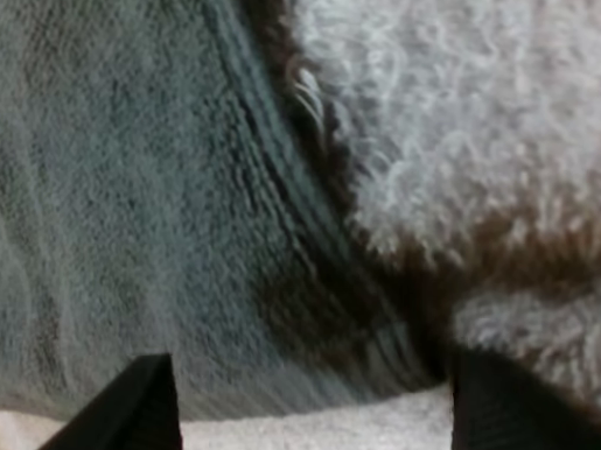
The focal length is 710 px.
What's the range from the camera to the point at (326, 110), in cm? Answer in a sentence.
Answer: Seen from the camera, the point at (326, 110) lies at a depth of 10.4 centimetres.
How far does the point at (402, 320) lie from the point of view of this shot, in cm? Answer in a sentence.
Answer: Seen from the camera, the point at (402, 320) lies at a depth of 11.0 centimetres.
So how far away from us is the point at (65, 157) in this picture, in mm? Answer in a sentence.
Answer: The depth of the point at (65, 157) is 170 millimetres.
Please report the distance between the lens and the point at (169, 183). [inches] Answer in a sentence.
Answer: The range from the camera to the point at (169, 183) is 5.6 inches.
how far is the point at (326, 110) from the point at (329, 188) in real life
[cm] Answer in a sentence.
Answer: The segment joining the point at (329, 188) and the point at (326, 110) has a length of 1.3 centimetres.
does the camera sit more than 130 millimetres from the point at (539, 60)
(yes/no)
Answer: no
